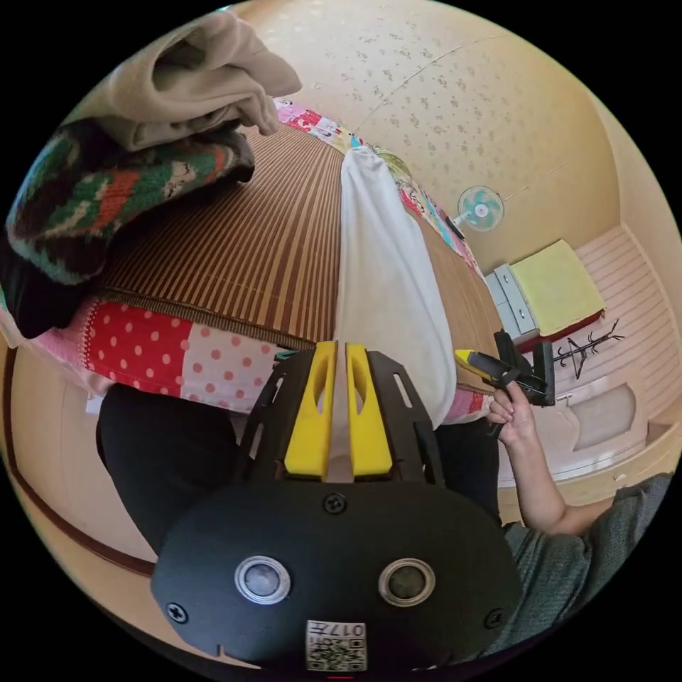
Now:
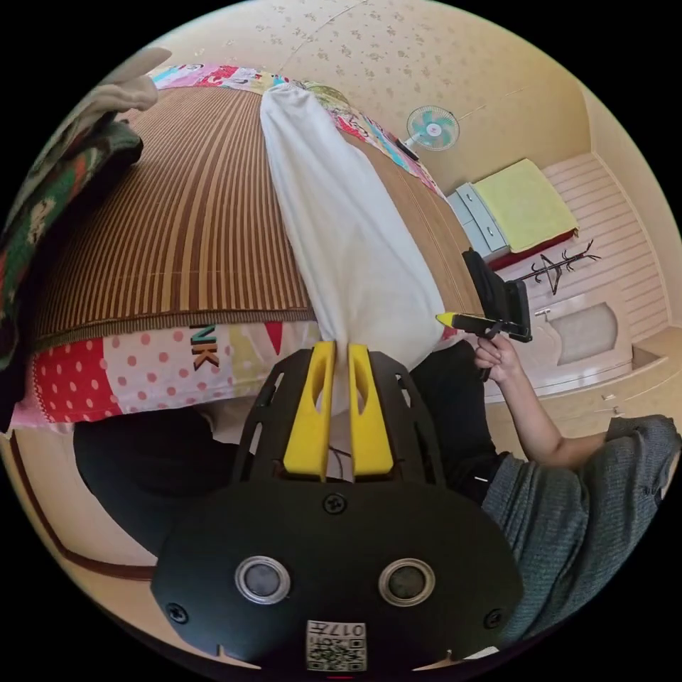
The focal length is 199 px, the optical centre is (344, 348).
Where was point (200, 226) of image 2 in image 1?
[296, 267]
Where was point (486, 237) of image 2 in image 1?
[517, 319]
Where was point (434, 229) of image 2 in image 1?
[471, 308]
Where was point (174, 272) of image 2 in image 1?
[272, 296]
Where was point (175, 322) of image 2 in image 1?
[266, 338]
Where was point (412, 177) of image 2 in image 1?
[457, 256]
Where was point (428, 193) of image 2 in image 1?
[469, 273]
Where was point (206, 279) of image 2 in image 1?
[297, 312]
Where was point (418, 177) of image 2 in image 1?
[462, 257]
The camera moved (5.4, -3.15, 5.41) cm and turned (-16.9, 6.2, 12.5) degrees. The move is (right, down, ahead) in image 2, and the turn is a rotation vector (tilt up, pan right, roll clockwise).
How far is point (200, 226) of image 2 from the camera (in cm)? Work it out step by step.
Match in image 1: (296, 267)
Lens distortion: too large to triangulate
Estimated depth ~ 21.6 cm
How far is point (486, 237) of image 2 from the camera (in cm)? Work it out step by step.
Match in image 1: (517, 319)
Lens distortion: too large to triangulate
Estimated depth ~ 218.0 cm
